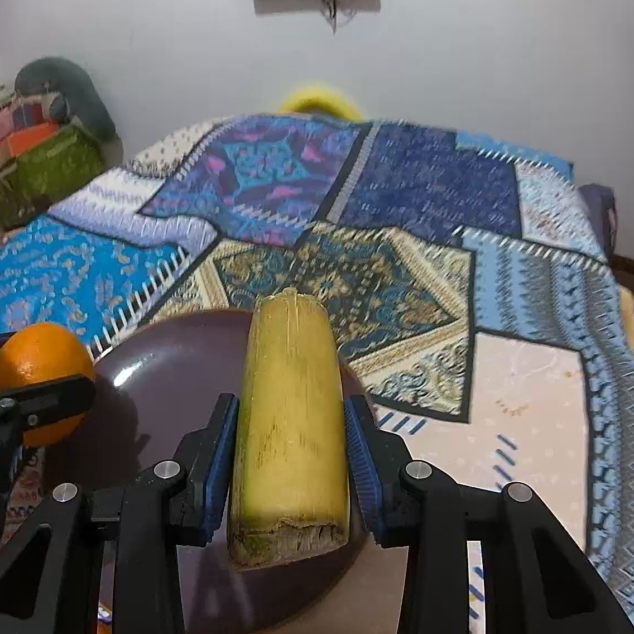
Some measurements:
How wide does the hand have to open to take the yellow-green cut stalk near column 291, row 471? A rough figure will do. 3 centimeters.
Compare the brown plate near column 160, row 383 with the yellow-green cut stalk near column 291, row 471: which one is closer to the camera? The yellow-green cut stalk.
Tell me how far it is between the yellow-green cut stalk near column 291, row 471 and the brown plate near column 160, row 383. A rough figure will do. 14 centimeters.
